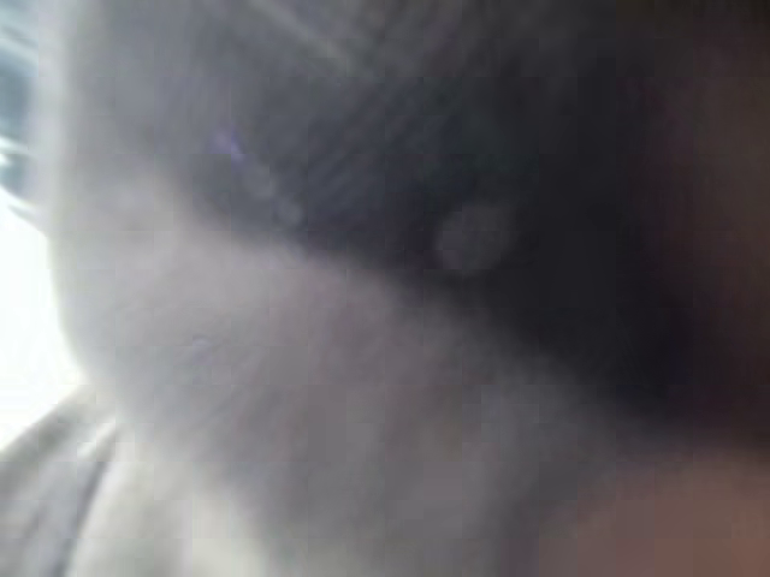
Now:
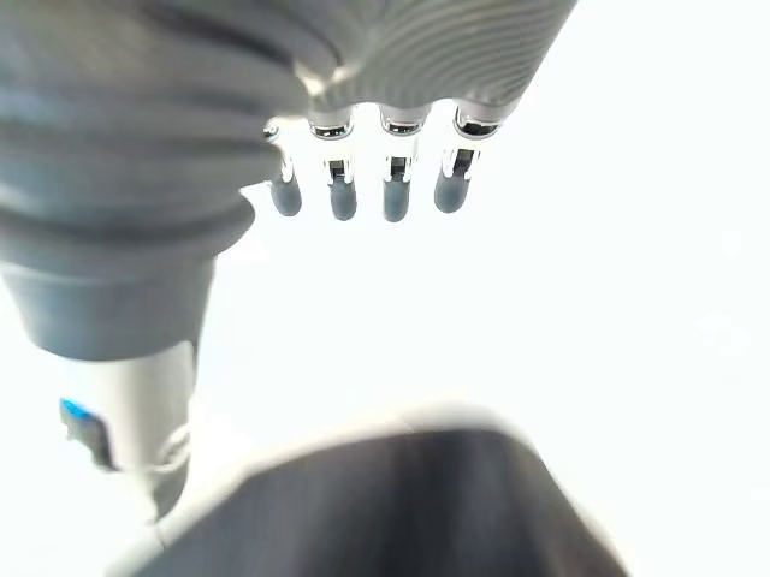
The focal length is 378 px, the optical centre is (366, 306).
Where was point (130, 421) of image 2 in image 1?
moved
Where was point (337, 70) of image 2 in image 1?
moved
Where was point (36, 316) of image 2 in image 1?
moved
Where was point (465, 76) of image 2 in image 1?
moved
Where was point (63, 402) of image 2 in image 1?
moved
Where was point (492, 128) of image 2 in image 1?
moved
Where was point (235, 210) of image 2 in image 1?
moved
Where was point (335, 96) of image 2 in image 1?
moved
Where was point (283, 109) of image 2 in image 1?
moved
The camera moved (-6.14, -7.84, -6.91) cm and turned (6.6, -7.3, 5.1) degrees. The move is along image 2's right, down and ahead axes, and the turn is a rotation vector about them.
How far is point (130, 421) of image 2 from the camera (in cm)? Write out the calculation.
Same point in image 1: it moved, so can't triangulate
Depth ≈ 6.9 cm
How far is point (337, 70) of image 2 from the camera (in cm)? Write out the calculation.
Same point in image 1: it moved, so can't triangulate
Depth ≈ 6.8 cm
